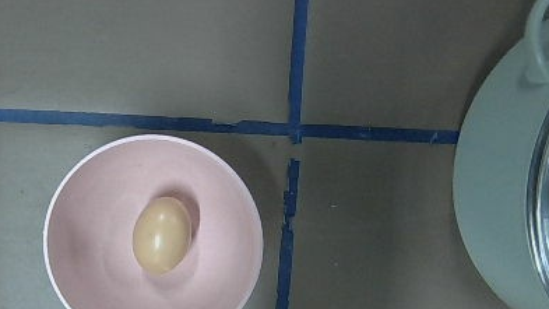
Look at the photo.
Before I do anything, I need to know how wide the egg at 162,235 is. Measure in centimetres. 4.2 cm
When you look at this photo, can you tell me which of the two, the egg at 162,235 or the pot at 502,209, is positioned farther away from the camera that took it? The egg
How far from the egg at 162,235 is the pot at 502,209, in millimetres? 225 mm
